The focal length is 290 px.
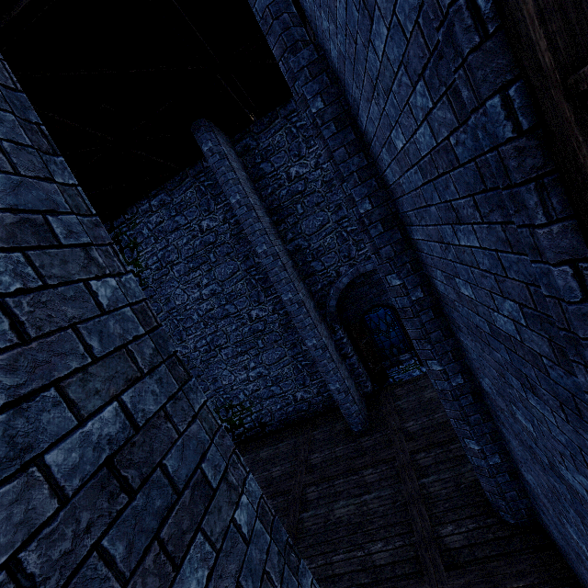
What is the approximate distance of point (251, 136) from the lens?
923 cm

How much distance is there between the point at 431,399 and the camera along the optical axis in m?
8.76

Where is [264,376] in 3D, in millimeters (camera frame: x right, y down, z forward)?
(-1115, 3070, 10977)

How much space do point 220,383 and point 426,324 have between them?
897cm

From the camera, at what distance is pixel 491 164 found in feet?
4.77

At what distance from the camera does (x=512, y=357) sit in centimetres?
244

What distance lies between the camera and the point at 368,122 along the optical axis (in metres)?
3.29

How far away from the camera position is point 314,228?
9531 mm

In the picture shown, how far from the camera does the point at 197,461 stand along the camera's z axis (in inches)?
62.9

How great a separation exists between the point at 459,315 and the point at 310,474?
6.99 m

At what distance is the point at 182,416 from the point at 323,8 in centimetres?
383

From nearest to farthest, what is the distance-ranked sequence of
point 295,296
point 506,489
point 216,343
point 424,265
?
point 424,265
point 506,489
point 295,296
point 216,343

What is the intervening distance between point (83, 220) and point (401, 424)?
9005 mm

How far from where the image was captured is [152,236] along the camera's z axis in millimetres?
10508

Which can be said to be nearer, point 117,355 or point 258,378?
point 117,355

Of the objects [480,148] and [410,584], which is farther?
[410,584]

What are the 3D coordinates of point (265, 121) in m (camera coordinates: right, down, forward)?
(-0.89, -5.32, 9.09)

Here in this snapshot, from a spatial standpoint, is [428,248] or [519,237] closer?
[519,237]

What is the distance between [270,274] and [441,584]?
697 cm

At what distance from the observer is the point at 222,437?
74.3 inches

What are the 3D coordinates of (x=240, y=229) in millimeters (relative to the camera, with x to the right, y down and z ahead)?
(-1815, -2188, 9930)

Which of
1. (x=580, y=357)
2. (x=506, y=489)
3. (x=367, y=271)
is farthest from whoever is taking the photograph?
(x=367, y=271)

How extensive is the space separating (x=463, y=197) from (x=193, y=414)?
2162 mm
